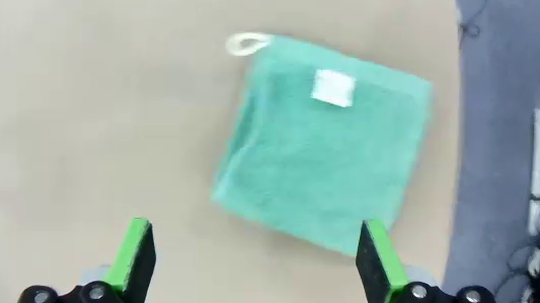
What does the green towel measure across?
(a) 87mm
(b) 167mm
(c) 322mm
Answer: b
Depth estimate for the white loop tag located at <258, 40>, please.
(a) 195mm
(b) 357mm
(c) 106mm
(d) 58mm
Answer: b
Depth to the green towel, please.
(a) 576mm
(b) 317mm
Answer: b
